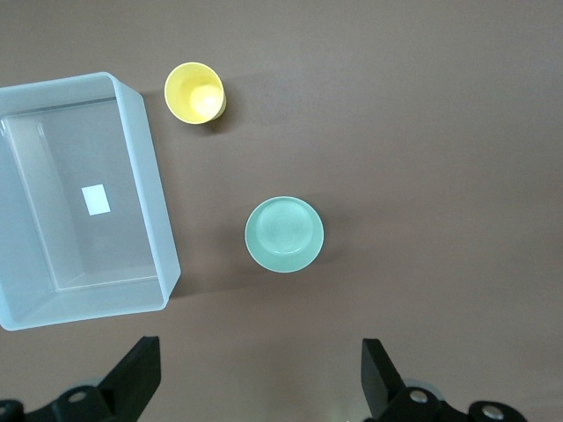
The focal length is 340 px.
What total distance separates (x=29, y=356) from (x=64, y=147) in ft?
1.267

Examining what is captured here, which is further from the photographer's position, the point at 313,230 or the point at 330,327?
the point at 330,327

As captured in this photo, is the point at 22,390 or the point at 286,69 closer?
the point at 286,69

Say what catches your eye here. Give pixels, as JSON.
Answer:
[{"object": "clear bin", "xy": [79, 200]}]

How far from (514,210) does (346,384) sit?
422 mm

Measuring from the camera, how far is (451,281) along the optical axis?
584 millimetres

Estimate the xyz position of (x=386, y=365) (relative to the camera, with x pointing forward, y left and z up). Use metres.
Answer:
(0.124, -0.037, -0.055)

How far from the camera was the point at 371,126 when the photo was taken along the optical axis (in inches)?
20.81

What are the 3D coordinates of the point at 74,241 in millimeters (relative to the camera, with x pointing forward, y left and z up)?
(564, 350, -44)

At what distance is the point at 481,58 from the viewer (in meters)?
0.509

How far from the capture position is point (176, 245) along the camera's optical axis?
1.860ft

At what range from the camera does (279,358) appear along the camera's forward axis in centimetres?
61.3

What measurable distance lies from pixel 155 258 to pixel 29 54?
360 millimetres

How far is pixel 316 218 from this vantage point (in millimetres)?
537

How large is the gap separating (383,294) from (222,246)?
28.8 cm

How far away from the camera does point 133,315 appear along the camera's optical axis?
0.593 metres

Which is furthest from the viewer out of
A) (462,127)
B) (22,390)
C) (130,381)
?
(22,390)

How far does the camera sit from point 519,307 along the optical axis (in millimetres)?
595
